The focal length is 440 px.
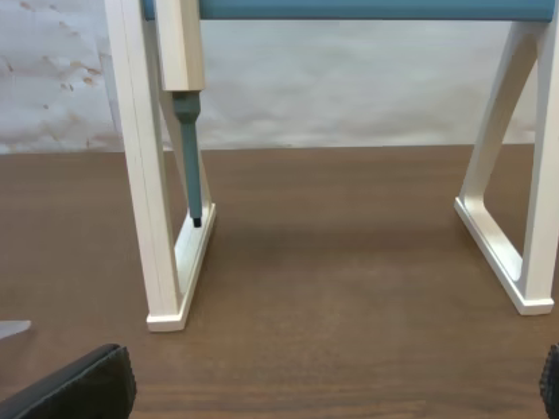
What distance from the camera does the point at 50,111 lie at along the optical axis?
0.618 meters

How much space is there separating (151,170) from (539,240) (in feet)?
0.918

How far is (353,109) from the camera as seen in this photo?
60.2 centimetres

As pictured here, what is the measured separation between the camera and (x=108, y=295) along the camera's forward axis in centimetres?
38.2

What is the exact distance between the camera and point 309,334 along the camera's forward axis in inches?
12.93

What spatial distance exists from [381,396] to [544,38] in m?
0.255

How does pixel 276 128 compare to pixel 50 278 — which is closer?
pixel 50 278

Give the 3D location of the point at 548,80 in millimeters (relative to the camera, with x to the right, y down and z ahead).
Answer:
(171, -83, 261)

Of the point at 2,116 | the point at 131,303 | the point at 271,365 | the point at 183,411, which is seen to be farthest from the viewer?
the point at 2,116

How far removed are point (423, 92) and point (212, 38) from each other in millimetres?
286

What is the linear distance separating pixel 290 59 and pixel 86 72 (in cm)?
25.7

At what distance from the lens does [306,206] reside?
0.491 meters

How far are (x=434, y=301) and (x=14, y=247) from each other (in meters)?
0.392

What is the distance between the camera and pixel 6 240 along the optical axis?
0.463 metres

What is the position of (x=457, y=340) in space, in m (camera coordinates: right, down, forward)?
(0.132, 0.097, 0.312)

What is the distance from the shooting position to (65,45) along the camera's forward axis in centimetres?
57.9

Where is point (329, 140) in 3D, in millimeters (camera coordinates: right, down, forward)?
(72, -97, 624)

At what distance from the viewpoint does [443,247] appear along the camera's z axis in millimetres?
411

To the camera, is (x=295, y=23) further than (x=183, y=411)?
Yes

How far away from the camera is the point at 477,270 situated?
37.8 cm

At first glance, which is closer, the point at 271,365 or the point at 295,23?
the point at 271,365

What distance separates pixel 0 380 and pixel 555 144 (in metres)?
0.402

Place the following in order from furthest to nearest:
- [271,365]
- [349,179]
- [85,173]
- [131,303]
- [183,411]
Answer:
[85,173] > [349,179] > [131,303] > [271,365] > [183,411]
